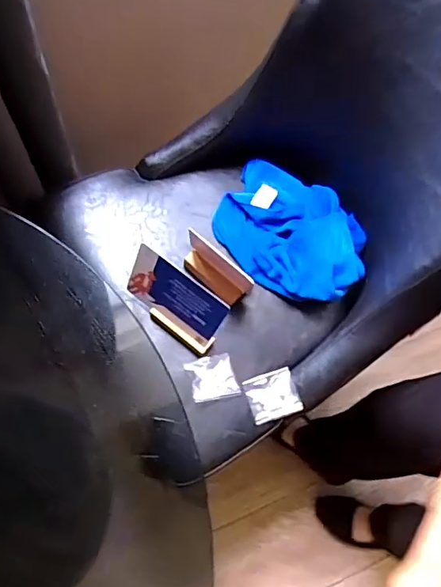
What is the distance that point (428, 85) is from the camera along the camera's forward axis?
0.590 m

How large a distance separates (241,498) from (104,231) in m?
0.687

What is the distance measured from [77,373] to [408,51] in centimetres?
94.6

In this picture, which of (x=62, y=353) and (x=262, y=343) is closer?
(x=262, y=343)

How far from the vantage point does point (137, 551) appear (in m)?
1.120

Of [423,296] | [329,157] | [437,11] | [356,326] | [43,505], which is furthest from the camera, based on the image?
[43,505]

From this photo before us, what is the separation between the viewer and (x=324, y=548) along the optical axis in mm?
1083

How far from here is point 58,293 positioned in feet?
3.575

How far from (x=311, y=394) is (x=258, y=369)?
0.084 m

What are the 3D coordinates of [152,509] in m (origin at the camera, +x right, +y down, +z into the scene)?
(-0.169, 0.530, 1.172)

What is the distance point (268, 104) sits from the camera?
2.423ft

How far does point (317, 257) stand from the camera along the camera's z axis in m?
0.725

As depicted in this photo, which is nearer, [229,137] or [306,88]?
[306,88]

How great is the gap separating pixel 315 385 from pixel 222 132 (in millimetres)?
423

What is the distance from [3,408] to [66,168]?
62.0cm

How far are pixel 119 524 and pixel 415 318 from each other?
2.818 ft

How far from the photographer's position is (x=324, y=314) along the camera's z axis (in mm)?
767

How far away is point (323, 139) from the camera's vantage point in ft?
2.495

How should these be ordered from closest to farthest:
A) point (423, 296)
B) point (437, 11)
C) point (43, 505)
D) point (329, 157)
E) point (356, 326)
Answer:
point (437, 11), point (423, 296), point (356, 326), point (329, 157), point (43, 505)

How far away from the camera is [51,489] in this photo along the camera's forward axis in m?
1.112

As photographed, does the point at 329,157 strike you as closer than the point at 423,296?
No

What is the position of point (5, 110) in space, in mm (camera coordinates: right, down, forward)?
(-302, -258, 658)

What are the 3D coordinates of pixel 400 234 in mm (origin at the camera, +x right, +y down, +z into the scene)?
(246, -81, 699)
